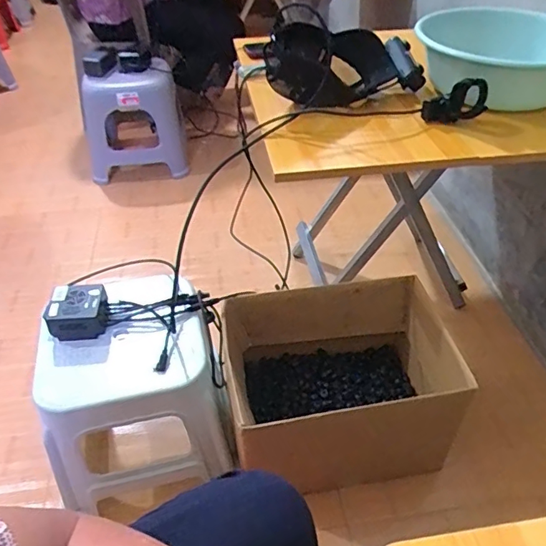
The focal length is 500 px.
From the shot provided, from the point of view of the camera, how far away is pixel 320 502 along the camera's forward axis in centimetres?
85.4

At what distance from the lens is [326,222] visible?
52.89 inches

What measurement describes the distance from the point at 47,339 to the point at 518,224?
3.469 ft

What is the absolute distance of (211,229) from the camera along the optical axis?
1.442 meters

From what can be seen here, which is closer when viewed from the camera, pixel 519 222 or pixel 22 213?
pixel 519 222

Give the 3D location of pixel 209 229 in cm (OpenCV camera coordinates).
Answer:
(-18.2, -12.5, 143.9)

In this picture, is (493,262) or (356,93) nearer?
(356,93)

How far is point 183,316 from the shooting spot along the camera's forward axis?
800 mm

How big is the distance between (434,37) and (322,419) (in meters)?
0.704

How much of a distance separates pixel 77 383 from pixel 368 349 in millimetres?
578

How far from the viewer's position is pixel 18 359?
1064 mm

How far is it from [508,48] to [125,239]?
3.381 ft

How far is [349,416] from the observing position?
73.1 cm

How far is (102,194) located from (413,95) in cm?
103.9

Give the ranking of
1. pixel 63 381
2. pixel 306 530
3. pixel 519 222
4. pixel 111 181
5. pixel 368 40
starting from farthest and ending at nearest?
1. pixel 111 181
2. pixel 519 222
3. pixel 368 40
4. pixel 63 381
5. pixel 306 530

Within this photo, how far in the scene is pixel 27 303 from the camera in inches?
46.37

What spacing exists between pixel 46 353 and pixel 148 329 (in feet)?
0.491

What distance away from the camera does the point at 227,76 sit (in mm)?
2116

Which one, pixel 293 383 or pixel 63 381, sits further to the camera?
pixel 293 383

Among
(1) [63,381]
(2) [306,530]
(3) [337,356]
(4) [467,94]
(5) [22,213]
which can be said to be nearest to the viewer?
(2) [306,530]

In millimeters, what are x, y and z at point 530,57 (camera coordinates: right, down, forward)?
(451, -377, 873)

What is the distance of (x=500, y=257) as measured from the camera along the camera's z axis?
127.1 cm

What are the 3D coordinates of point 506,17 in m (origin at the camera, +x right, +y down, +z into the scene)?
(0.404, -0.442, 0.864)
